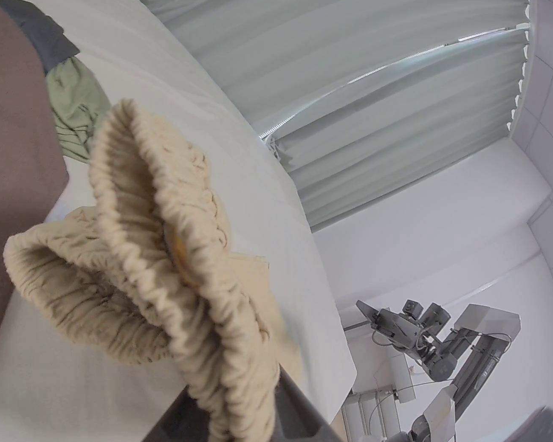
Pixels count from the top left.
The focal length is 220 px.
Please tell me the depth of the spot at [300, 277] as seen from the camera. Answer: 74.9 cm
Depth ordering question: the spot at [346, 66] in front of the spot at [425, 186] relative to the camera? Answer: yes
Estimate how far from the lens the spot at [134, 85] is. Answer: 31.8 cm
What's farther from the viewpoint: the spot at [326, 50] or the spot at [328, 263]? Answer: the spot at [328, 263]
Estimate the distance that separates the spot at [300, 277] and the spot at [346, 66]. Answer: 117.7 cm
How far from the camera would you say the spot at [363, 224] is? Answer: 229.9 cm
